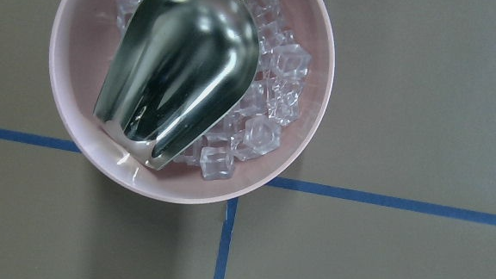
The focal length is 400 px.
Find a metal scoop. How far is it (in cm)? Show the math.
Location: (182, 66)
Opposite edges: (127, 27), (250, 83)
Size in pixels = √((250 − 127)² + (83 − 27)²) = 135 px
Actual size ≈ 9.5 cm
Distance = focal length × actual size ÷ size in pixels = 400 × 9.5 ÷ 135 = 28.1 cm
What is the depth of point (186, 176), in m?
0.326
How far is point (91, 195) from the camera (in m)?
0.386
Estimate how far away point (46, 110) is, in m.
0.383
